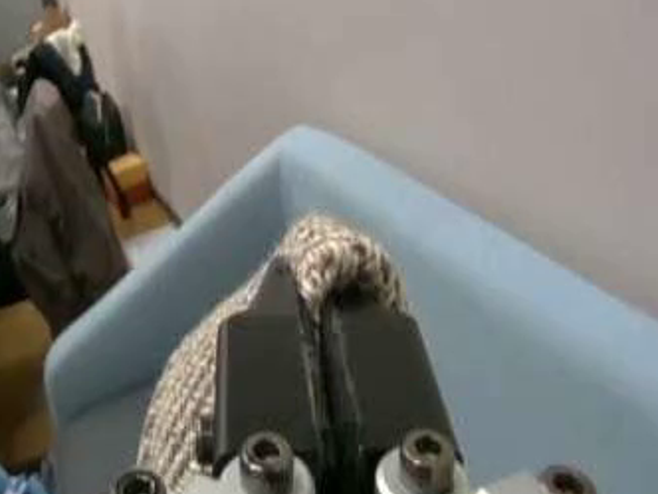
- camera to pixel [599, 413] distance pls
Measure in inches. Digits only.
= 31.9
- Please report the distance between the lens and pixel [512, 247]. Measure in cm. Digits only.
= 101.2
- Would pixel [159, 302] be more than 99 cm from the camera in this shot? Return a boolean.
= True
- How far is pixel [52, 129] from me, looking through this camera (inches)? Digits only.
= 68.2
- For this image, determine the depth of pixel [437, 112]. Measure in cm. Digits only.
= 119.1
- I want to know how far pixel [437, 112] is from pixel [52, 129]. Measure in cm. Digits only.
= 110.3
